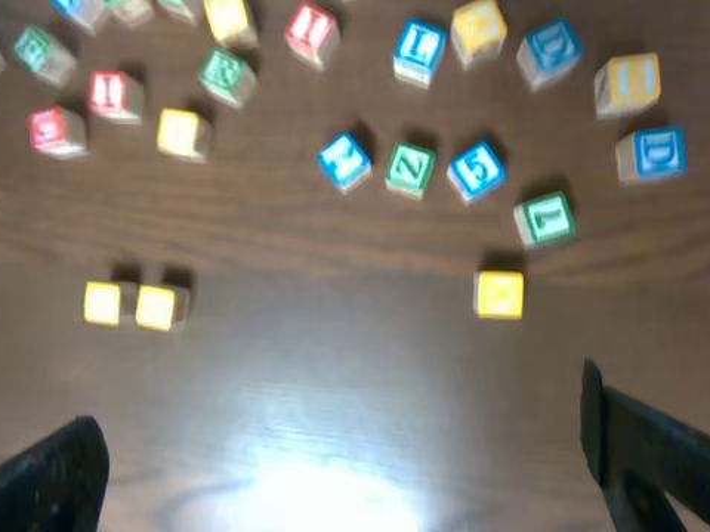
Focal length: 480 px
**Straight-line distance, the spot at <595, 433> to the spot at <19, 386>? (in mm) Format: JSON**
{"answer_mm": 495}

**What's the depth of the spot at <58, 28> in this frame? (in mm) Format: JSON**
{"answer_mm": 416}

**The spot at <303, 297> — depth? (in mm) Format: JSON**
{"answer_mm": 396}

**Which is closer to where the photo was taken from, the spot at <19, 386> or the spot at <694, 439>? Format: JSON**
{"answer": "spot at <694, 439>"}

